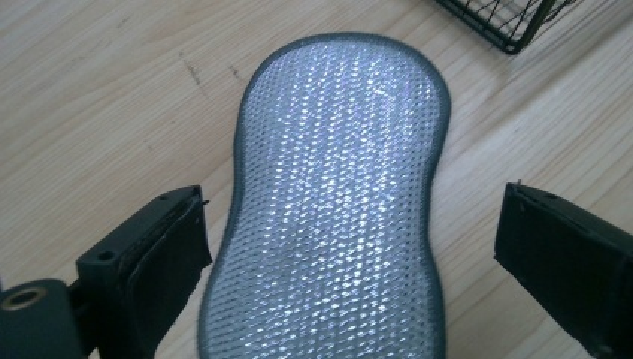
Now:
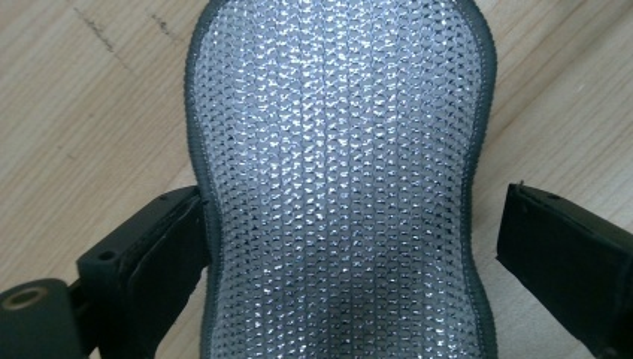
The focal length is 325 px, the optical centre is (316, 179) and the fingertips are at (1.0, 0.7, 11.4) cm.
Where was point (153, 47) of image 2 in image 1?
[225, 84]
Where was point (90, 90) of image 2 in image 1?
[177, 107]
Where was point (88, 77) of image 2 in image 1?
[179, 99]
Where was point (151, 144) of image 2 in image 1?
[207, 144]
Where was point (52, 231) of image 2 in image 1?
[118, 198]
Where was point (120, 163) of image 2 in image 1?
[182, 154]
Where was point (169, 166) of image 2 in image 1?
[215, 160]
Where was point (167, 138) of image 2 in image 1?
[220, 140]
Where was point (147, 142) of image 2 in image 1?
[204, 142]
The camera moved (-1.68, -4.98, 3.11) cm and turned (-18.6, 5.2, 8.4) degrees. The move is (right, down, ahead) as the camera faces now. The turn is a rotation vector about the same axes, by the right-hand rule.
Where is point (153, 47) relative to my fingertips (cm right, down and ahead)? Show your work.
Match in image 1: (225, 84)
Lens distortion: small
Without the rotation = (225, 84) rotated by (18.6, -5.2, -8.4) degrees = (149, -32)
Shift in y = -32 - 47 = -79 px
Pixels from centre = -32 - 179 = -211 px
Depth = (focal length · move down - pixels from centre · move ahead) / shift = (325 · (-4.98) - (-211) · 3.11) / (-79) = (-1618.5 - (-656.21)) / (-79) = -962.29 / (-79) = 12.2 cm
Right of the camera = (x - centre x) · depth / focal length = (153 - 316) · 12.2 / 325 = -6.1 cm
Down from the camera = (y - centre y) · depth / focal length = (47 - 179) · 12.2 / 325 = -5.0 cm
From the fingertips = (right, down, depth) - fingertips = (-6.1, -5.0, 12.2) - (1.0, 0.7, 11.4) = (-7.1, -5.7, 0.8) cm
Would closing now pinch that exact spot? no
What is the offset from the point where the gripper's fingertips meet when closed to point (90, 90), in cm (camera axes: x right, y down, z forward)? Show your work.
Match in image 1: (177, 107)
Lens distortion: small
Without the rotation = (177, 107) rotated by (18.6, -5.2, -8.4) degrees = (100, 5)
Shift in y = 5 - 90 = -85 px
Pixels from centre = 5 - 179 = -174 px
Depth = (focal length · move down - pixels from centre · move ahead) / shift = (325 · (-4.98) - (-174) · 3.11) / (-85) = (-1618.5 - (-541.14)) / (-85) = -1077.36 / (-85) = 12.7 cm
Right of the camera = (x - centre x) · depth / focal length = (90 - 316) · 12.7 / 325 = -8.8 cm
Down from the camera = (y - centre y) · depth / focal length = (90 - 179) · 12.7 / 325 = -3.5 cm
From the fingertips = (right, down, depth) - fingertips = (-8.8, -3.5, 12.7) - (1.0, 0.7, 11.4) = (-9.8, -4.2, 1.3) cm
Would closing now pinch that exact spot? no
